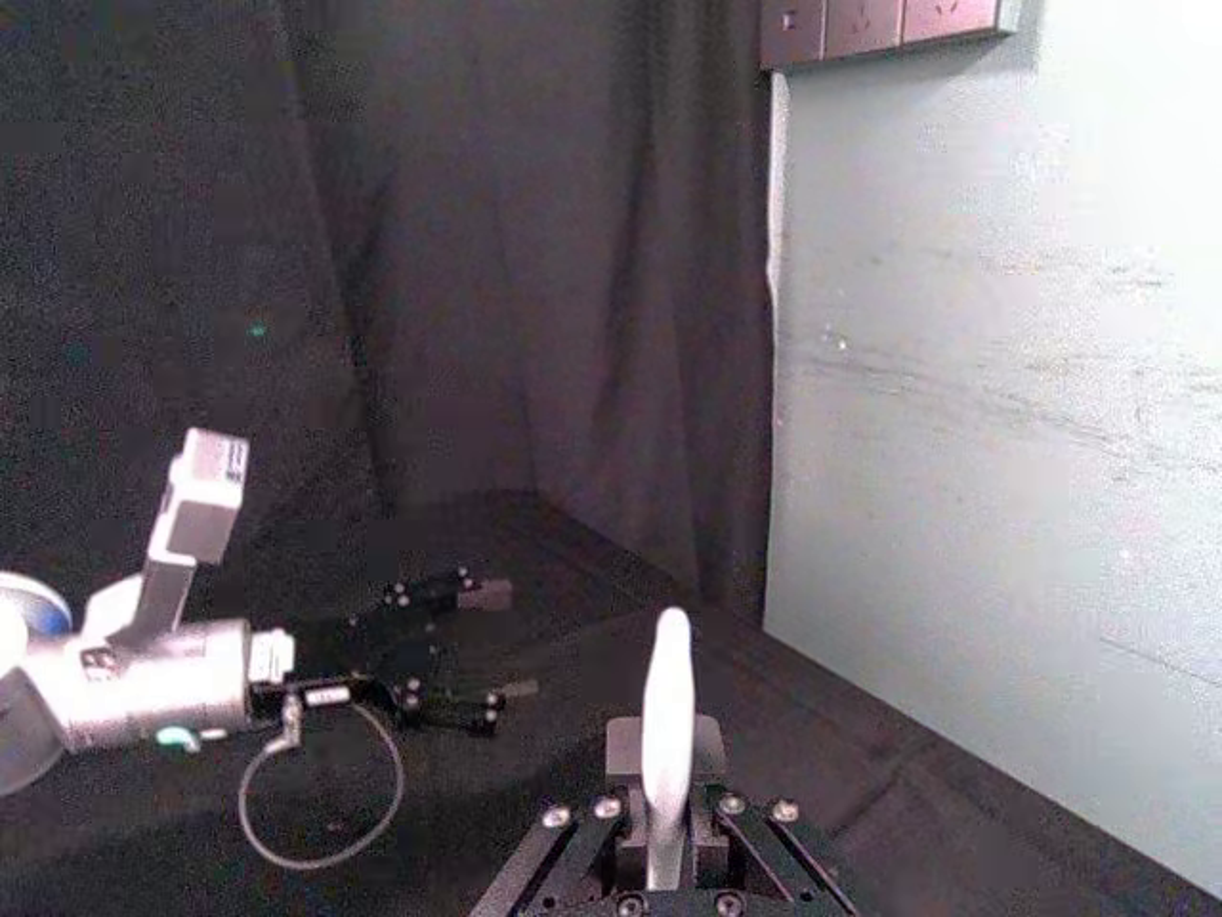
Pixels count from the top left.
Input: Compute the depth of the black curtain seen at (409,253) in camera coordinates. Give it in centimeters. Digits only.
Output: 82
